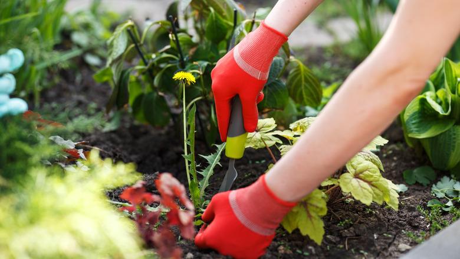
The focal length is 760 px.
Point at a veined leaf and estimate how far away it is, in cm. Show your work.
Pixel: (368, 183)
Edges: (346, 167), (397, 203)
Apparent size = √((397 − 346)² + (203 − 167)²) = 62 px
True size ≈ 9.5 cm
Distance from the camera = focal length × true size / apparent size = 760 × 9.5 / 62 = 116.5 cm
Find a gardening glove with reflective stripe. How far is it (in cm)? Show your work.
Pixel: (245, 75)
Edges: (220, 137), (268, 26)
Apparent size = √((268 − 220)² + (137 − 26)²) = 121 px
True size ≈ 19.1 cm
Distance from the camera = focal length × true size / apparent size = 760 × 19.1 / 121 = 120.0 cm
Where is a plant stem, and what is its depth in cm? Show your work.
Pixel: (184, 132)
Edges: (182, 81), (189, 185)
Apparent size = √((189 − 182)² + (185 − 81)²) = 104 px
True size ≈ 16.9 cm
Distance from the camera = focal length × true size / apparent size = 760 × 16.9 / 104 = 123.5 cm
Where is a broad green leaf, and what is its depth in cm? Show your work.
Pixel: (308, 216)
Edges: (301, 232), (321, 191)
Apparent size = √((321 − 301)² + (232 − 191)²) = 46 px
True size ≈ 6.7 cm
Distance from the camera = focal length × true size / apparent size = 760 × 6.7 / 46 = 110.7 cm
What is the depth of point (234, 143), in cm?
120.9
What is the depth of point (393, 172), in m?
1.429
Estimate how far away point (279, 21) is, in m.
1.194
